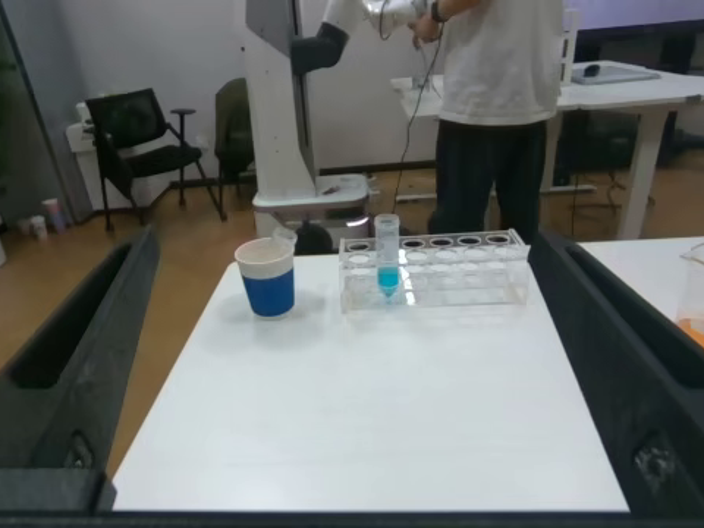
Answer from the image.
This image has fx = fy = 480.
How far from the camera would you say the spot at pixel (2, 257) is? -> 255 cm
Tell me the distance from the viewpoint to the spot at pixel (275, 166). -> 223 cm
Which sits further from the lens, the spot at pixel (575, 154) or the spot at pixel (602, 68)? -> the spot at pixel (575, 154)
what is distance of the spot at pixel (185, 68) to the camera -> 324 cm
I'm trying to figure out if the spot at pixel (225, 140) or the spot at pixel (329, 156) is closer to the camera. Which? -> the spot at pixel (225, 140)
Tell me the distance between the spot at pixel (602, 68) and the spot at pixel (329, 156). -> 189 cm
